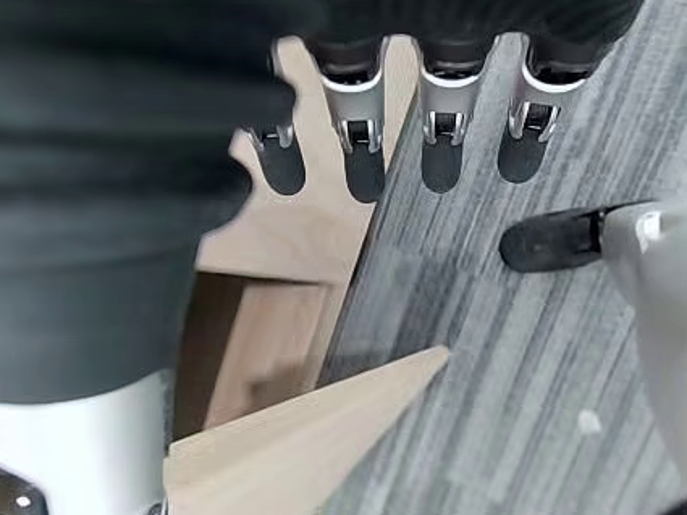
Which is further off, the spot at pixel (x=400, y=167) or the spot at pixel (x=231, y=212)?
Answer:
the spot at pixel (x=400, y=167)
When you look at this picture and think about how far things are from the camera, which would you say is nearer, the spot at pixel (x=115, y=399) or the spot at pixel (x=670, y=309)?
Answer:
the spot at pixel (x=115, y=399)
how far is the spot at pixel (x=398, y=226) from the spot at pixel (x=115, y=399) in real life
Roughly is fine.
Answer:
60 centimeters
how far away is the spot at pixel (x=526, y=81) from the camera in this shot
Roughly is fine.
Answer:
14 centimeters
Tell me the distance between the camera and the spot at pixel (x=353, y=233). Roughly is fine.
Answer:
59 centimeters
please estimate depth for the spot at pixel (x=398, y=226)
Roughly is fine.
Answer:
65 centimeters
